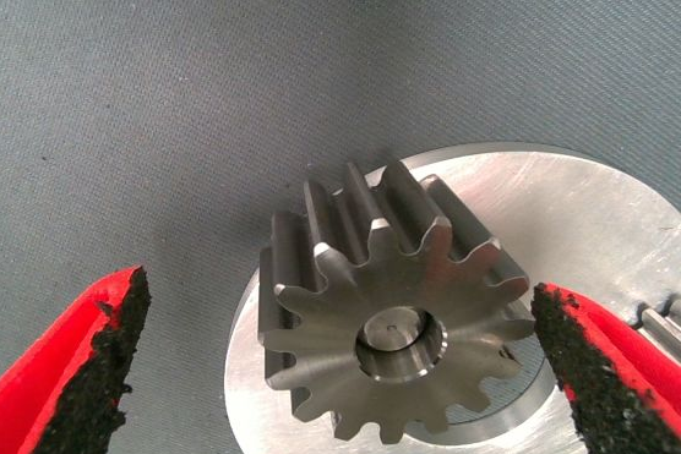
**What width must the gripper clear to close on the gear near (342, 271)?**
1.8 inches

